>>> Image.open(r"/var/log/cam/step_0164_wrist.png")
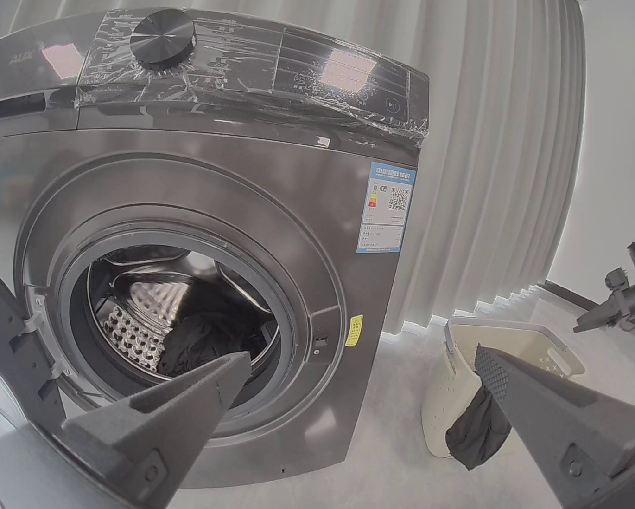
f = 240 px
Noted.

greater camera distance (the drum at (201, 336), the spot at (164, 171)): The drum at (201, 336).
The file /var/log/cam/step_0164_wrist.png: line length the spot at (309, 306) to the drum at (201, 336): 33 centimeters.
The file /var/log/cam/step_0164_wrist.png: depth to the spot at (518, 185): 102 centimeters.
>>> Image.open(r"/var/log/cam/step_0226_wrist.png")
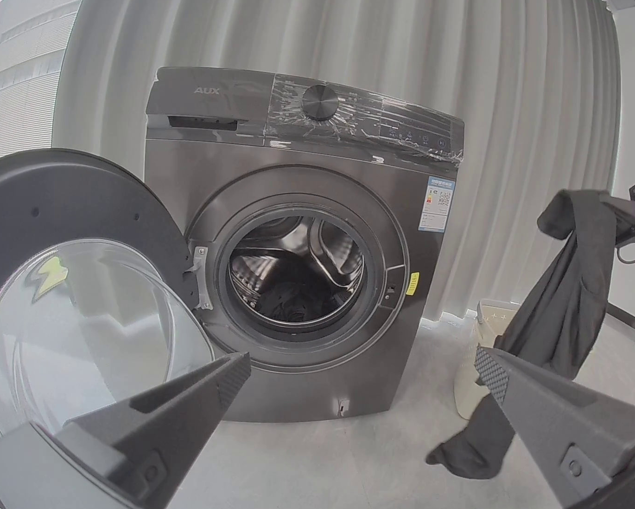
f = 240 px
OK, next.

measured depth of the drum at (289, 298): 70 centimeters.
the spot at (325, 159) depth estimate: 38 centimeters.
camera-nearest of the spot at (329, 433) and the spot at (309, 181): The spot at (309, 181).
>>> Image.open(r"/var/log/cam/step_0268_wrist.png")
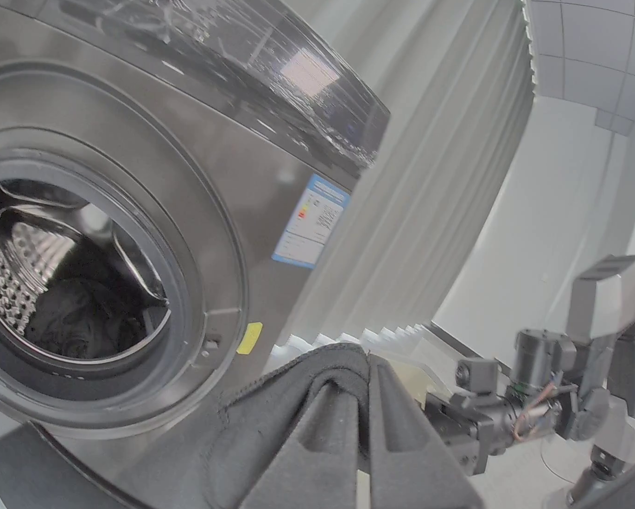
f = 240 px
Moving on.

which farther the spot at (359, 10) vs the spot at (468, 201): The spot at (468, 201).
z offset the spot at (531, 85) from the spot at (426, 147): 53 centimeters.
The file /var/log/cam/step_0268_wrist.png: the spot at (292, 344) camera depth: 112 centimeters.
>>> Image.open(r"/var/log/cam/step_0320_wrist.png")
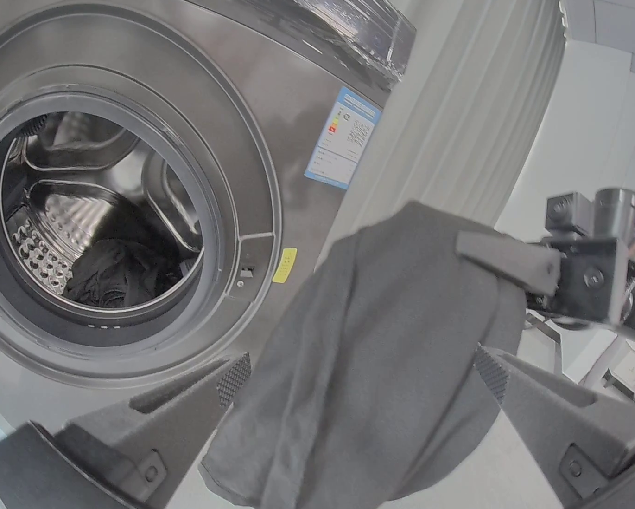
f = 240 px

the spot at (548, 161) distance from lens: 147 centimeters.
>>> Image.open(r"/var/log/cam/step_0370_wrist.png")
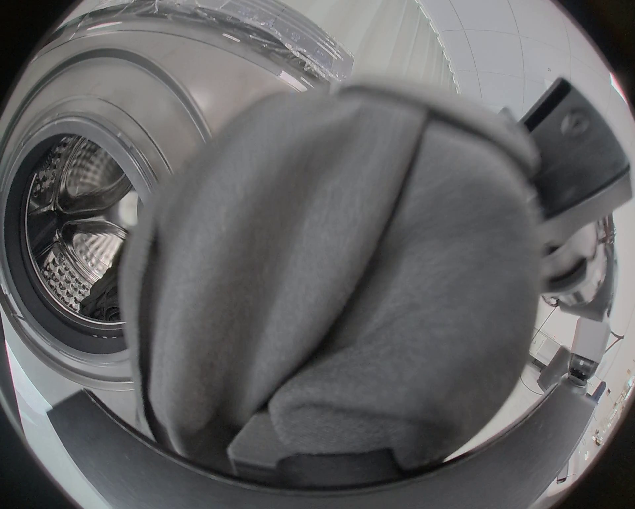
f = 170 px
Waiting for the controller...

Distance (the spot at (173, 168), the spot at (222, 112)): 7 centimeters.
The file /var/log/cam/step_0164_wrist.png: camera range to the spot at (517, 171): 97 centimeters.
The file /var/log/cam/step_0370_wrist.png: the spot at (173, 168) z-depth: 13 centimeters.
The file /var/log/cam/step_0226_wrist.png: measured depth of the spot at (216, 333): 49 centimeters.
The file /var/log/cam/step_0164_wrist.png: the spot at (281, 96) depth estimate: 19 centimeters.
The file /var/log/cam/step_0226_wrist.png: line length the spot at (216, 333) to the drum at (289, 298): 25 centimeters.
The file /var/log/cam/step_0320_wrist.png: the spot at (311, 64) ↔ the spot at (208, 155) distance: 13 centimeters.
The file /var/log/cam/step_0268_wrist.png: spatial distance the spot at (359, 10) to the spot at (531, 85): 252 centimeters.
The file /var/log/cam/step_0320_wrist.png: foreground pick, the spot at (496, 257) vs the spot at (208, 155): The spot at (496, 257).
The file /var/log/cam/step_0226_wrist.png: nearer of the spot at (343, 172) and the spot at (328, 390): The spot at (343, 172).
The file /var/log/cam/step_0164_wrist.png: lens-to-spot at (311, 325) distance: 32 centimeters.
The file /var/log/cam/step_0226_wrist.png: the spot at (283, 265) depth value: 76 centimeters.
